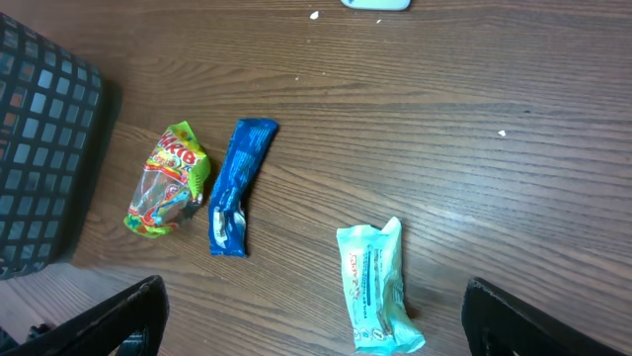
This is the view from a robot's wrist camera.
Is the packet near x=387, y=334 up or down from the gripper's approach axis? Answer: Down
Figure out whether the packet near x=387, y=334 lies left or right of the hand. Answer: Right
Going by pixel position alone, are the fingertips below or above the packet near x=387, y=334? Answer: Above
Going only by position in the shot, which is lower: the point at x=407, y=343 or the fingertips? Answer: The point at x=407, y=343
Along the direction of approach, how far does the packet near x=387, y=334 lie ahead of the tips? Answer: 4.9 inches
